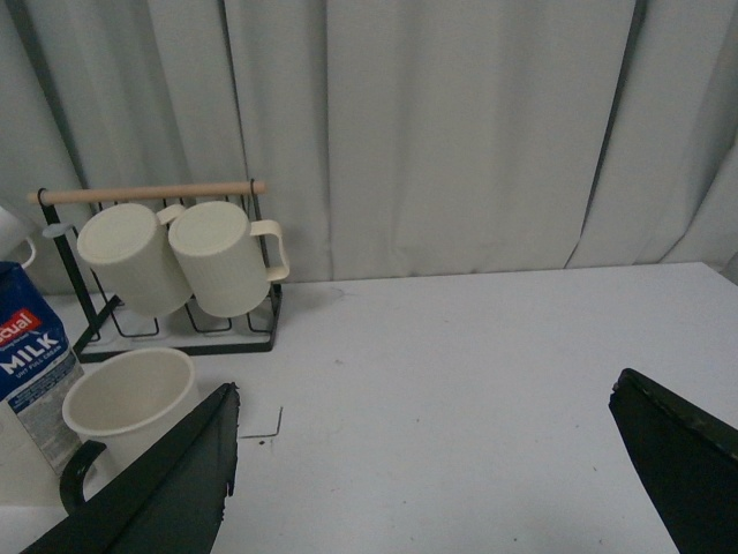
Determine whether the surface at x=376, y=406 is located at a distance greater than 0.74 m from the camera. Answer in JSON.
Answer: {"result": false}
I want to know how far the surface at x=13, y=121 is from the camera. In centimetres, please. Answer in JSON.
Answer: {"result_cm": 48.7}
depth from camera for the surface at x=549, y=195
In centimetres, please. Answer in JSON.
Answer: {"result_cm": 58.1}
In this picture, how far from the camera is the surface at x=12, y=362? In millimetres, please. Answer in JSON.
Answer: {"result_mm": 301}
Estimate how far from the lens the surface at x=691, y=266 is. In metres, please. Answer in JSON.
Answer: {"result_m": 0.670}
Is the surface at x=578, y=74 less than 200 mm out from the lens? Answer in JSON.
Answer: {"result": false}
